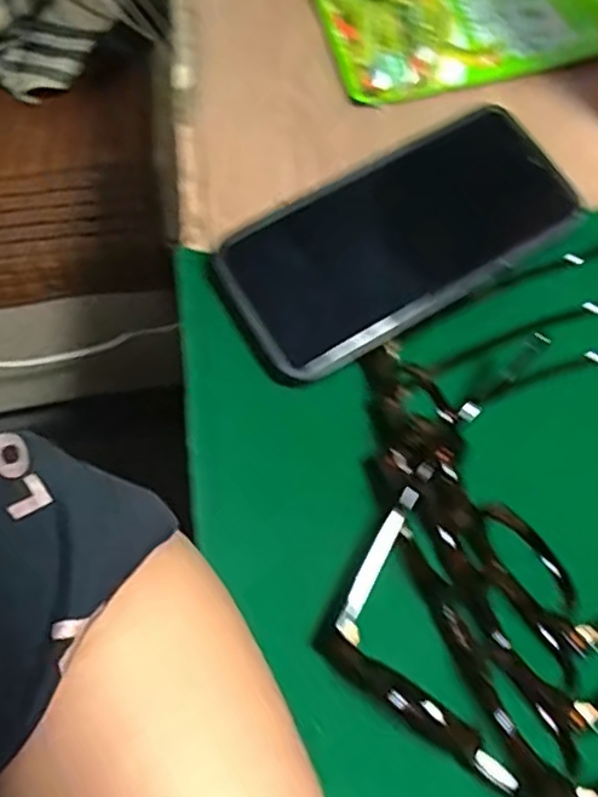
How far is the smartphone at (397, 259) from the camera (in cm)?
33.1
